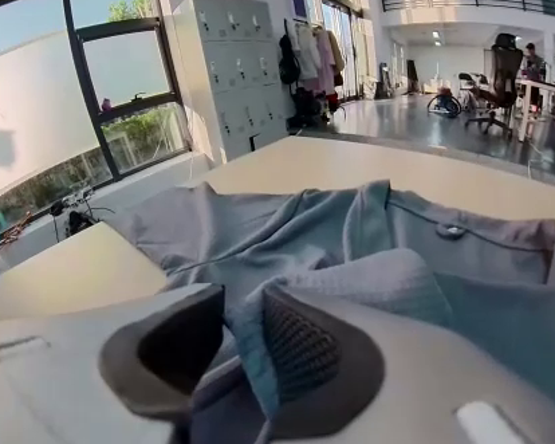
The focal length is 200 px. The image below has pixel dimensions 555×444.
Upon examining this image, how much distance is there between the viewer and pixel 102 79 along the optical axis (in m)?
1.157

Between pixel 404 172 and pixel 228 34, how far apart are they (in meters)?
1.879

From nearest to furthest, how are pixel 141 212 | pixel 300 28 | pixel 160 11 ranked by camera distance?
pixel 141 212 → pixel 160 11 → pixel 300 28

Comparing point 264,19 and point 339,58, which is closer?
point 264,19

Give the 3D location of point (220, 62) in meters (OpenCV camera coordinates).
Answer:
(-0.442, -1.338, 1.326)

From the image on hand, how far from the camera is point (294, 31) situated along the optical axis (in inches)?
75.97

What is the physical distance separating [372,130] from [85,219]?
10.874 ft

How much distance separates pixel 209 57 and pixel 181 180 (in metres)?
1.244

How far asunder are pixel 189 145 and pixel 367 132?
7.362 ft

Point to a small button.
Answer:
[451,231]

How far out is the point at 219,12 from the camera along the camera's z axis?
1.106 meters

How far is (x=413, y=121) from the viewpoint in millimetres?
2618

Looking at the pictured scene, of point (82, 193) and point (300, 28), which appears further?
point (300, 28)

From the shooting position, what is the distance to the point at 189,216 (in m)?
0.288

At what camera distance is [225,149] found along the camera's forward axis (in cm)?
171.6

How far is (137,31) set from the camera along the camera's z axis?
1.147 meters

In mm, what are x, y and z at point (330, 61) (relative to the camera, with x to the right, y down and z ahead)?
(854, -2250, 2352)

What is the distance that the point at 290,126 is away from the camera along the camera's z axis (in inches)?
106.95
